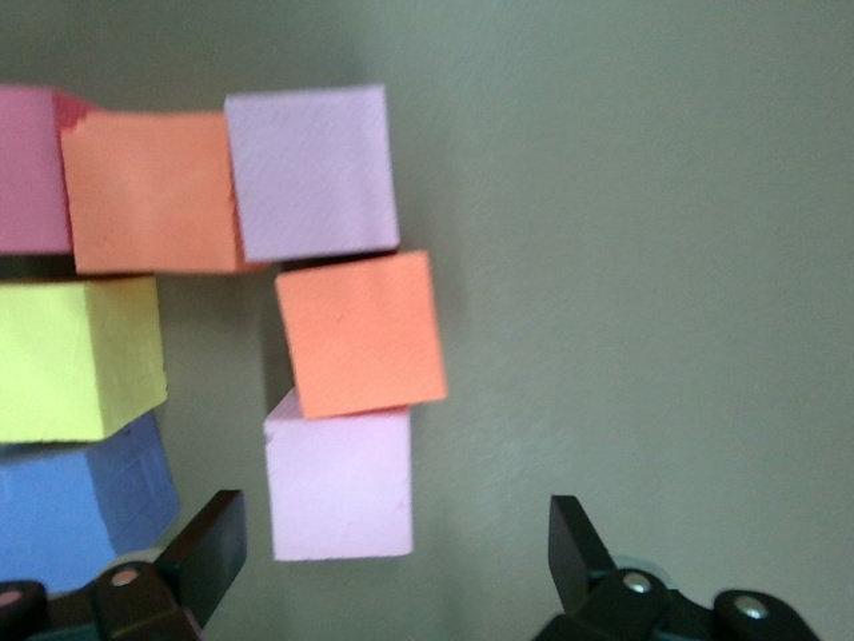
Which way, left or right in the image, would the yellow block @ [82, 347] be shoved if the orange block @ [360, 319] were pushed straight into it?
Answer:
Left.
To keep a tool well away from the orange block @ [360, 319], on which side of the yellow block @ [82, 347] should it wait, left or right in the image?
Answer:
Left.
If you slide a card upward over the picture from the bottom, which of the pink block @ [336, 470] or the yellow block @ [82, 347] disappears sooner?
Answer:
The pink block.
